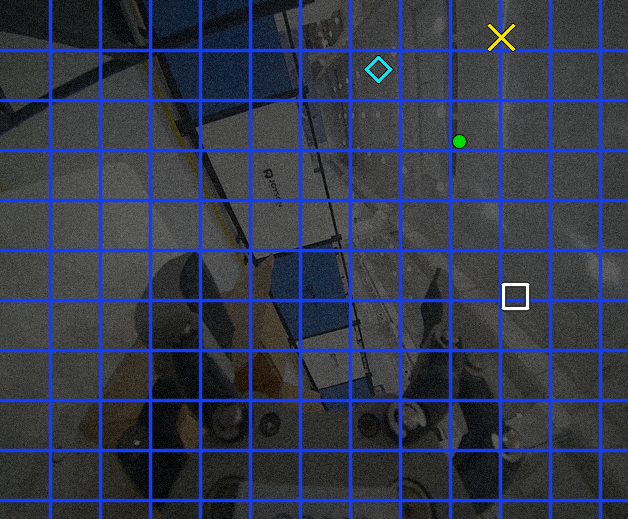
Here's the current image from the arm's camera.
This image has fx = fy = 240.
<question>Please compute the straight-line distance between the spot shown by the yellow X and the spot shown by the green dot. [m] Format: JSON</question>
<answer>{"value_m": 3.15}</answer>
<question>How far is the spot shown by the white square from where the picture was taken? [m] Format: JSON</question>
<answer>{"value_m": 7.57}</answer>
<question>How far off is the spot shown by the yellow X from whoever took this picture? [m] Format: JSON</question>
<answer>{"value_m": 5.65}</answer>
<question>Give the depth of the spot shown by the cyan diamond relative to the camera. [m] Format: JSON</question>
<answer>{"value_m": 10.52}</answer>
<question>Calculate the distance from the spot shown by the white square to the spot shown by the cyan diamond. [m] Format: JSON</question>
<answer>{"value_m": 11.15}</answer>
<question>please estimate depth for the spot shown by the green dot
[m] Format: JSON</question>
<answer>{"value_m": 8.24}</answer>
